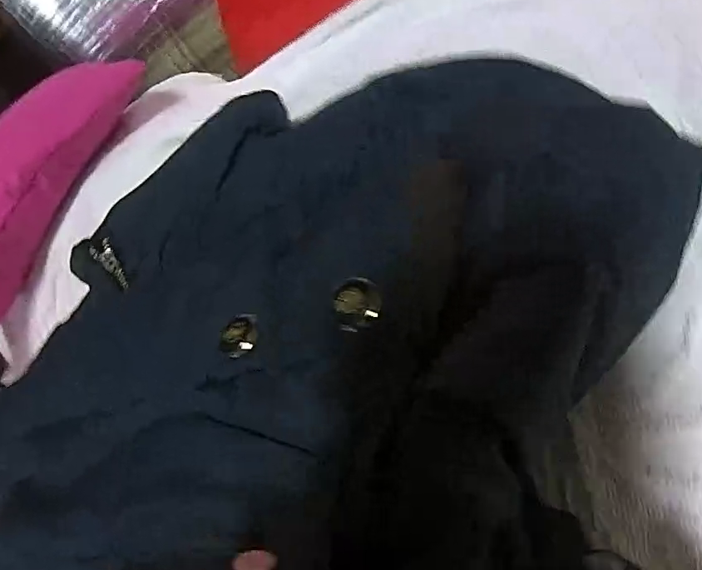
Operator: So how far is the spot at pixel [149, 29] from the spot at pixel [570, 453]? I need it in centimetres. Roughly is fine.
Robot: 98 cm
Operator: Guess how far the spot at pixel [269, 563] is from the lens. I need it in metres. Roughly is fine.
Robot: 0.07 m
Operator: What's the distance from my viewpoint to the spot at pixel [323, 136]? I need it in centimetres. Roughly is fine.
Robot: 21 cm
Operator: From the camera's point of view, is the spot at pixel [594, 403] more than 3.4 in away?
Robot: yep
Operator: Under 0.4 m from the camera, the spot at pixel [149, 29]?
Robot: nope
